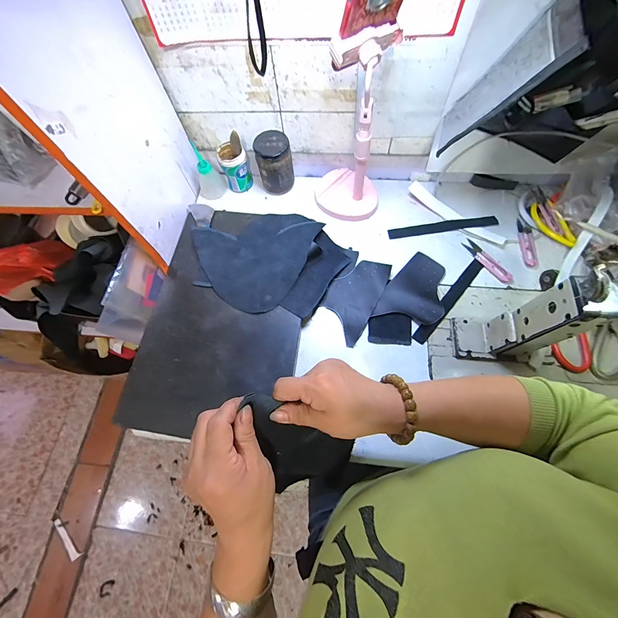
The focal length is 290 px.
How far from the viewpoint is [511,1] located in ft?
1.16

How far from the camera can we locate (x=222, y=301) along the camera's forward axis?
1.644 ft

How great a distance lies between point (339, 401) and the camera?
251mm

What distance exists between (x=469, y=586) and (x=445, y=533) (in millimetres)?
31

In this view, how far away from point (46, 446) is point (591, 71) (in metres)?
1.89

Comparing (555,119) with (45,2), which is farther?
(555,119)

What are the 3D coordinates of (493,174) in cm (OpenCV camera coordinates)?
(37.2, -27.3, 59.6)

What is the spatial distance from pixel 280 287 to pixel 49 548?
1384 mm

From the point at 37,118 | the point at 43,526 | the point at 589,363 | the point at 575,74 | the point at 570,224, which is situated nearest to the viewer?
the point at 37,118

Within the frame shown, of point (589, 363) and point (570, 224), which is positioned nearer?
point (589, 363)

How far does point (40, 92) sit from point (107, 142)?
8.8cm

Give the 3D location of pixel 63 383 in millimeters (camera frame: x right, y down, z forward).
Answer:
(-1106, 333, 1327)

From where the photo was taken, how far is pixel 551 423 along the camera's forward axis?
27.5cm

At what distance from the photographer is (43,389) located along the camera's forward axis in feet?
4.38

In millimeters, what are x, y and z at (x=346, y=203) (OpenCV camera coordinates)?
(74, -210, 585)

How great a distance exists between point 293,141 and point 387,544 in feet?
2.06

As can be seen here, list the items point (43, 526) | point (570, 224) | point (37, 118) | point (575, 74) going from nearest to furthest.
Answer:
point (37, 118), point (575, 74), point (570, 224), point (43, 526)

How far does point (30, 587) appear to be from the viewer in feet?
3.36

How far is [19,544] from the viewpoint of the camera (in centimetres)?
108.5

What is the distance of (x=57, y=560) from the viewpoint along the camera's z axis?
1.04m

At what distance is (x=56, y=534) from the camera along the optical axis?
1079mm

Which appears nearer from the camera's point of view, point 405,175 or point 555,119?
point 555,119

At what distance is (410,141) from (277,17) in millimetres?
290
